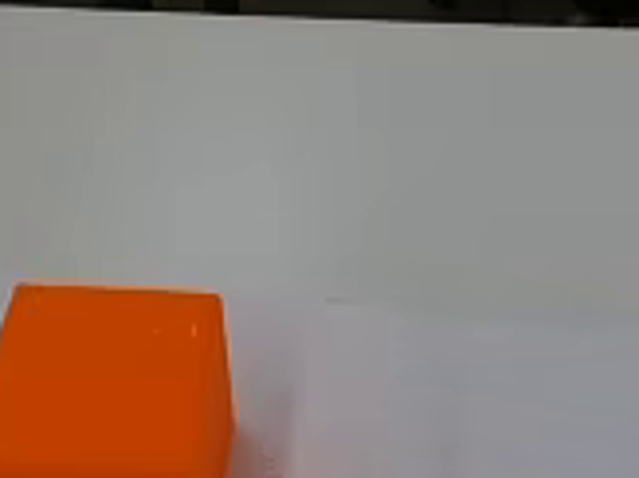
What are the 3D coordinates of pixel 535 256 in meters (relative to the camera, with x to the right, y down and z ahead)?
(0.107, 0.009, 0.599)

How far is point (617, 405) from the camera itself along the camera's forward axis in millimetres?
531

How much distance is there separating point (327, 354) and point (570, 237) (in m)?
0.146

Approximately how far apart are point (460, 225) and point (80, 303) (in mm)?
243

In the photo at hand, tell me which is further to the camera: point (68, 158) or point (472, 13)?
point (472, 13)

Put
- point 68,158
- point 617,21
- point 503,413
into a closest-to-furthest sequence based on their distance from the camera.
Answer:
point 503,413, point 68,158, point 617,21

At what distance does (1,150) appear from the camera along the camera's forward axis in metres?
0.682

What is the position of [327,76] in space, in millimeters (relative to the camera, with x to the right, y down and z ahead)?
(5, -99, 718)

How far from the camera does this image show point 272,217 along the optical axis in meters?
0.624

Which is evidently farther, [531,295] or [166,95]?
[166,95]

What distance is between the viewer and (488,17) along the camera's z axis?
2.280 m

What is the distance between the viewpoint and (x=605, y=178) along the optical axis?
2.103ft

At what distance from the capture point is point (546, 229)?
2.013 ft

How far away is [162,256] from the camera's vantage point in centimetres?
61.4

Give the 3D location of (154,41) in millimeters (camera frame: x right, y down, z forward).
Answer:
(-105, -127, 757)

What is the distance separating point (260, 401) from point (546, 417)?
0.413 ft

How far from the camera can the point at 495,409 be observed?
1.738 feet

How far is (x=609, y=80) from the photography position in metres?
0.706

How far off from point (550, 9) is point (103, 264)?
5.821 ft

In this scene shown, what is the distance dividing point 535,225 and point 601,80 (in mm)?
136

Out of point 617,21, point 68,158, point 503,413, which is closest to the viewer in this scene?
point 503,413

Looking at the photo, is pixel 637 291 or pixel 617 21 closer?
pixel 637 291

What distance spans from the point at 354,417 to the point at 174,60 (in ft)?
1.007
